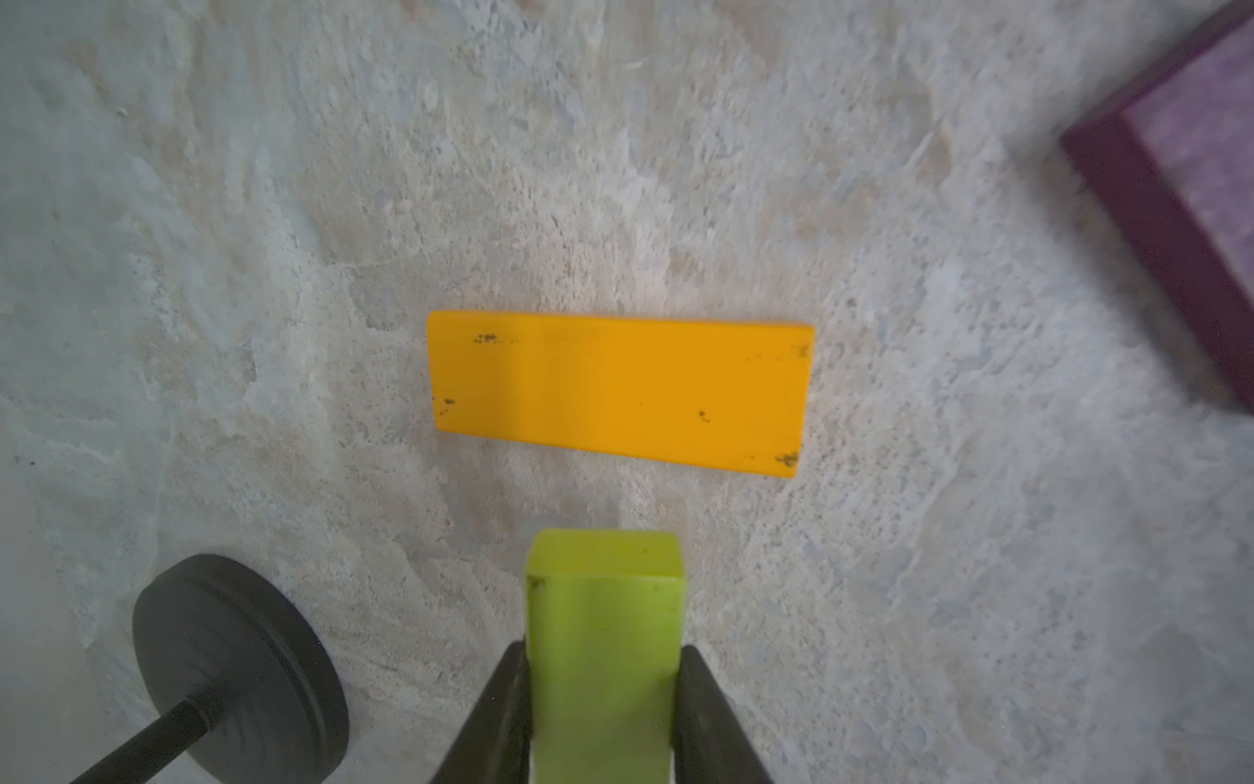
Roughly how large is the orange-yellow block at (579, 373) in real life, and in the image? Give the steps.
Real span ~ 8.9 cm
Opposite edges: (429, 354), (805, 402)
Apparent span = sqrt((805 - 429)**2 + (402 - 354)**2) = 379 px
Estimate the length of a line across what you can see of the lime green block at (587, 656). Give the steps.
Real span ~ 2.7 cm
Opposite edges: (528, 656), (679, 656)
Apparent span = 679 - 528 = 151 px
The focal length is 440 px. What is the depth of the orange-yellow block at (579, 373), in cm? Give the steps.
Distance from the camera = focal length * real span / apparent span = 440 * 8.9 / 379 = 10.3 cm
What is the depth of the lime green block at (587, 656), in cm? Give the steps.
Distance from the camera = focal length * real span / apparent span = 440 * 2.7 / 151 = 7.9 cm
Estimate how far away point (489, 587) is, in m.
0.144
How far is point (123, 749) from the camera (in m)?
0.167
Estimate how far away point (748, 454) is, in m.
0.095
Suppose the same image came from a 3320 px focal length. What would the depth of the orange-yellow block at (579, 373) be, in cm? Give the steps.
Distance from the camera = focal length * real span / apparent span = 3320 * 8.9 / 379 = 78.0 cm
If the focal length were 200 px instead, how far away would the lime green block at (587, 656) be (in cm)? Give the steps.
Distance from the camera = focal length * real span / apparent span = 200 * 2.7 / 151 = 3.6 cm
